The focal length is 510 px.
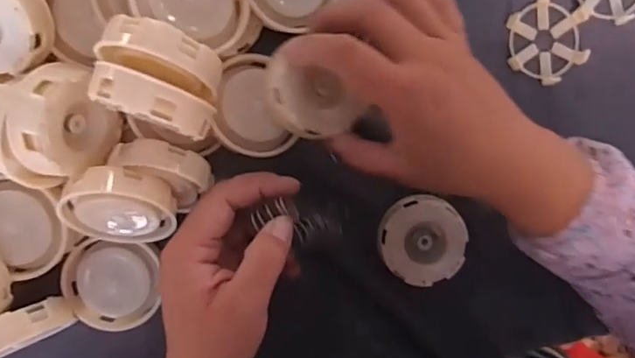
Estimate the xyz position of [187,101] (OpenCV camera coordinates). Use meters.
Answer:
(-0.070, -0.042, 0.297)

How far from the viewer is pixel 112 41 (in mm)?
298

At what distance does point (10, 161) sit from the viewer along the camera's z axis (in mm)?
317

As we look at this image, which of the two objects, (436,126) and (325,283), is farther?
(325,283)

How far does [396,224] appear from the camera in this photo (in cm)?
37.5

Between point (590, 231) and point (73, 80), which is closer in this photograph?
point (590, 231)

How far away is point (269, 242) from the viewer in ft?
0.986

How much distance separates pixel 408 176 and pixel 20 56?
237mm

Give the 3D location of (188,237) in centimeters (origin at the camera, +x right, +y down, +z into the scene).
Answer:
(-7.4, 3.5, 31.1)

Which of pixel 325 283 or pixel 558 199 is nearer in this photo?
pixel 558 199

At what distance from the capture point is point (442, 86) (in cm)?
27.5

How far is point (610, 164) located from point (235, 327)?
0.248 metres

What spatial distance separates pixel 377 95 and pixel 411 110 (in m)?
0.021

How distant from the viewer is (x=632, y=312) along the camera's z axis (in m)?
0.315

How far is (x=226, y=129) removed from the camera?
350mm

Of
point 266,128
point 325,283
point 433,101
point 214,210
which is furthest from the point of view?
point 325,283

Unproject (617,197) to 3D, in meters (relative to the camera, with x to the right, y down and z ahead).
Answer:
(0.180, 0.011, 0.286)

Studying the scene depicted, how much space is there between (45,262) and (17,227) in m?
0.028

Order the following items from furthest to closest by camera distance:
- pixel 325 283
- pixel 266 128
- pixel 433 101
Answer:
pixel 325 283 > pixel 266 128 > pixel 433 101

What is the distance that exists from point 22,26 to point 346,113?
0.191m

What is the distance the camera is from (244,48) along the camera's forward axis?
362mm

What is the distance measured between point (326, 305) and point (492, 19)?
25.6cm

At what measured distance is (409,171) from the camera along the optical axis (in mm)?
309
